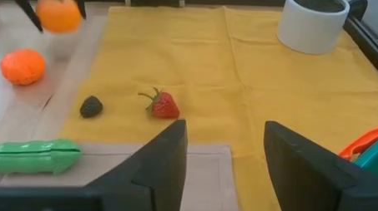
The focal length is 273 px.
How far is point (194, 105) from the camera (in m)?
0.35
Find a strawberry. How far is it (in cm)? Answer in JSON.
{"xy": [163, 104], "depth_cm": 32.0}
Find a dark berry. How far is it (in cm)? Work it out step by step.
Location: (91, 106)
Opposite edges: (82, 117), (99, 100)
Size in the image = sqrt((99 - 82)^2 + (117 - 100)^2) = 24 px
True size: about 2.7 cm
Distance from the camera = focal length * true size / size in the image = 273 * 2.7 / 24 = 30.7 cm
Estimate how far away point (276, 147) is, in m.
0.09
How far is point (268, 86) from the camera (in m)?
0.38
